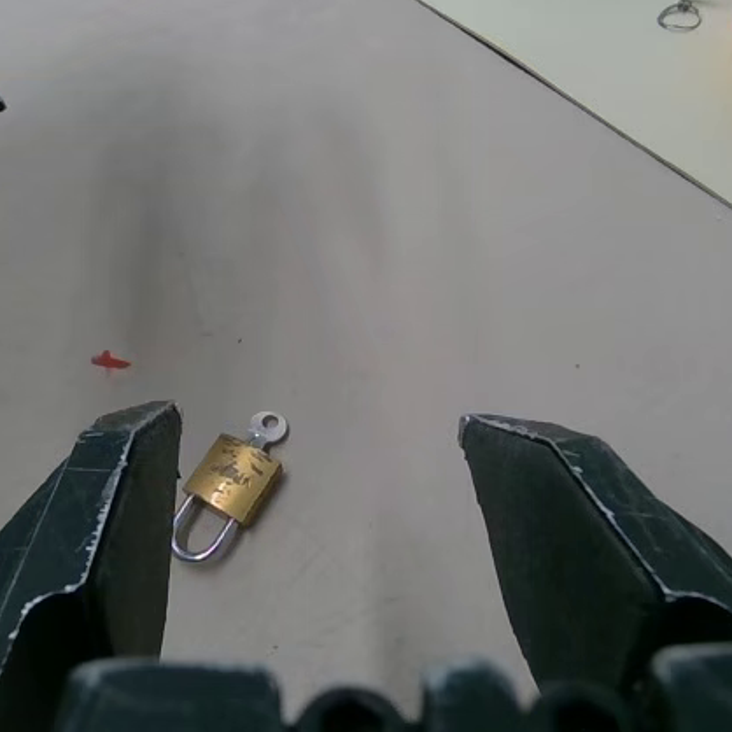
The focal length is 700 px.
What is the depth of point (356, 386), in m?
0.224
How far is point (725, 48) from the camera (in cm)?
26.7
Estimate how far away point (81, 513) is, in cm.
6.8
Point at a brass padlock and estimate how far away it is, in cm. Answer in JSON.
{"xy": [233, 480], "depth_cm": 20.5}
